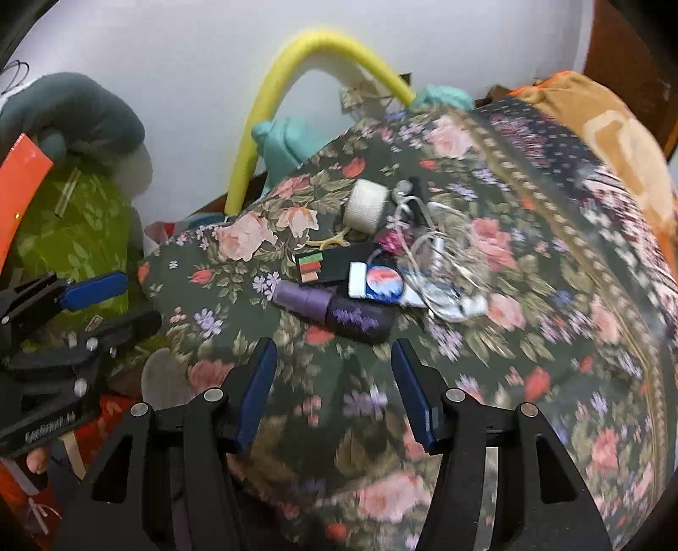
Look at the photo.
Camera distance of the white tube near (377, 283)? Use mm. Say it as you would aloud.
one hundred seventy millimetres
In this picture, how far from the camera is the point at (437, 442)? Use mm. Say it as you would aloud.
sixty-two millimetres
Compute the depth of the point at (271, 174) in camera coordinates. Use mm. Say it as you would aloud.
six hundred seventy-three millimetres
distance camera the point at (264, 333)
Use mm. Say it as you would aloud.
one hundred ninety millimetres
Please report how much more distance separates the camera from the point at (486, 267) than from the point at (446, 338). Use mm. Say it as you would aloud.
twenty-seven millimetres
Depth to the bottle near (339, 312), please. Use mm. Say it as you would aloud.
one hundred sixty-five millimetres
What is the distance between the camera and the point at (449, 372)? Use mm. Say it as you would aloud.
one hundred fifty-four millimetres
How far away does the point at (546, 341) sit from the point where this was shot? Use mm. Say it as you would aloud.
one hundred fifty millimetres
